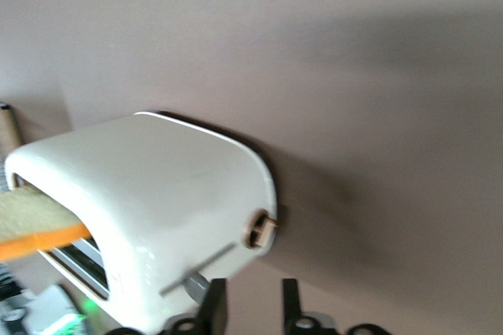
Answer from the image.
Report the cream-white toaster near (157, 208)'s offset above or below the gripper's aim line in the gripper's own frame.
Up 16 mm
The toaster button near (194, 284) — how far ahead of the fingertips along the approach axis?
Approx. 92 mm
Is the gripper to the left of the cream-white toaster near (157, 208) in the image? Write 1 for yes and 0 for no.
0
